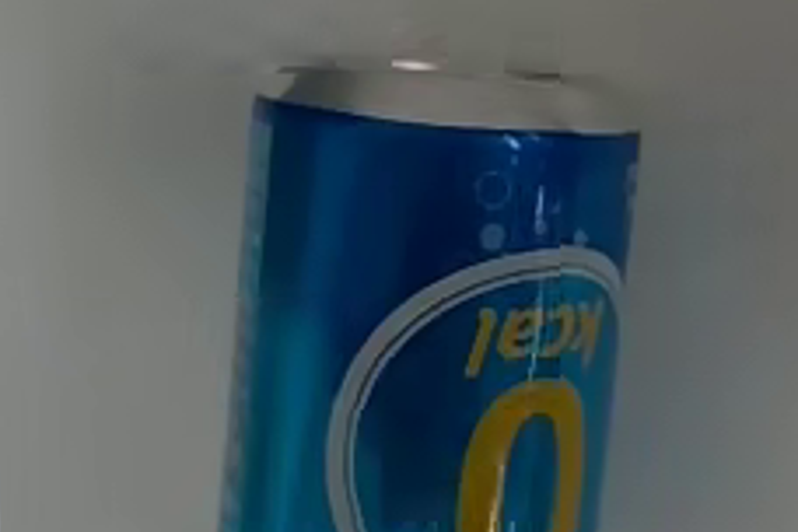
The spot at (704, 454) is 0.0 cm above the work surface.
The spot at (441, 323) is 5.1 cm above the work surface.
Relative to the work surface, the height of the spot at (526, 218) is 4.7 cm.
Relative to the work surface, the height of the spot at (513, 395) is 4.6 cm.
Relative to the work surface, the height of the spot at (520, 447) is 4.5 cm.
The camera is 20.7 cm above the work surface.
